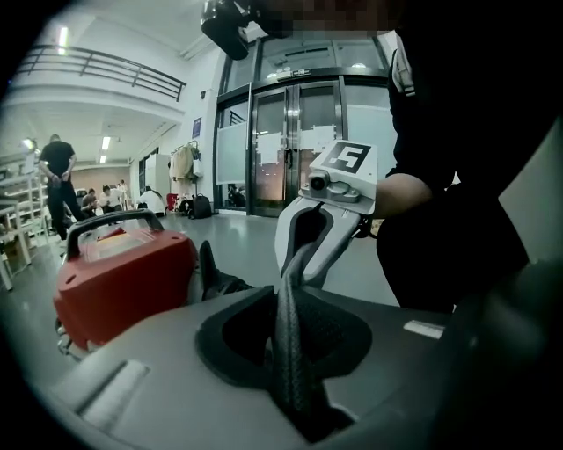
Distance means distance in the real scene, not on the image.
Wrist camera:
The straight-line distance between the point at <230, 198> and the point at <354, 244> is 2.31 m.
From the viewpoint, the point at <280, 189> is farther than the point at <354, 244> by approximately 0.84 m.
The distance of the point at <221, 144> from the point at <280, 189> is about 1.57 m.
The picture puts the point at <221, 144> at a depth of 2.27 m.
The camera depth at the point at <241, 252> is 1.03 m.
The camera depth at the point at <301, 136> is 1.75 m.
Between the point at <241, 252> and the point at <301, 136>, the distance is 1.79 m.
